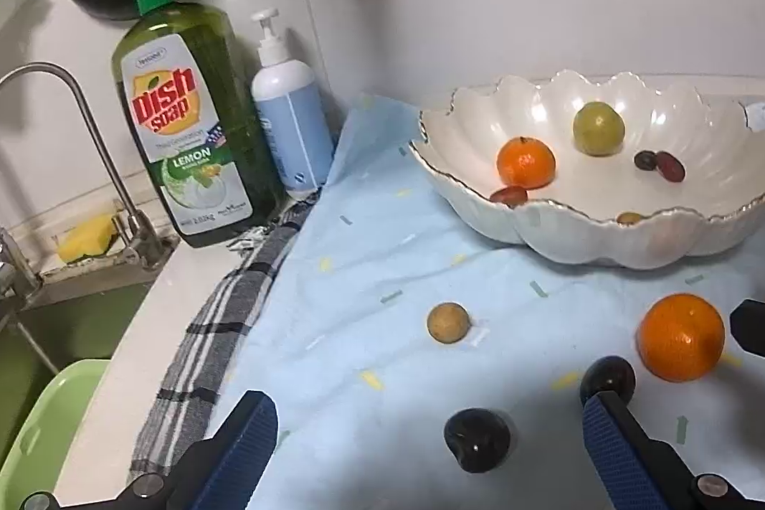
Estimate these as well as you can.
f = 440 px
Not the length, the width: how wide is the brown longan? I need it in inches.
Answer: around 0.9 inches
Which object lies further away from the lens, the dish soap bottle near 188,127 or the white scalloped bowl?
Answer: the dish soap bottle
distance camera the pump bottle near 290,112
I need it in inches.
Answer: around 13.9 inches
